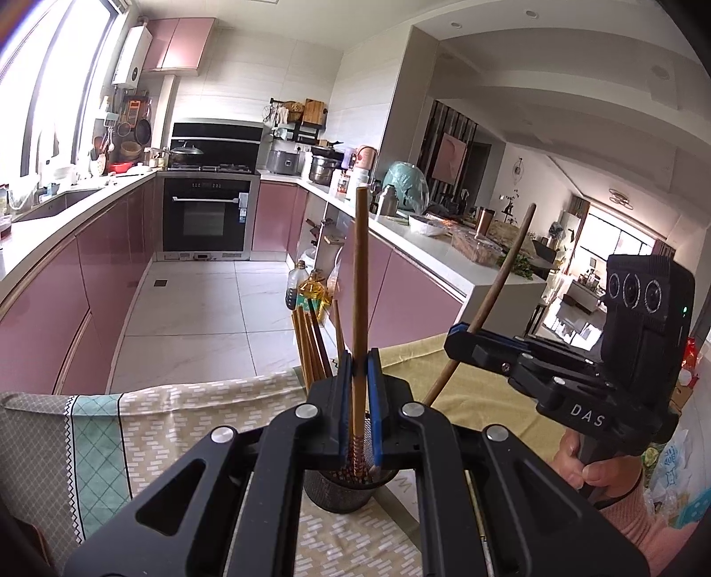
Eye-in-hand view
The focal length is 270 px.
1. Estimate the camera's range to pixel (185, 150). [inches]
67.7 in
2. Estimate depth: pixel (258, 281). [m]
2.068 m
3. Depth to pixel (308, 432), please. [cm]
7.2 cm
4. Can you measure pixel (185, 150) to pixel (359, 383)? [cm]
244.0 cm
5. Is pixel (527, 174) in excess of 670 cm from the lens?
No
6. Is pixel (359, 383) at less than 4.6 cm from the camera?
No
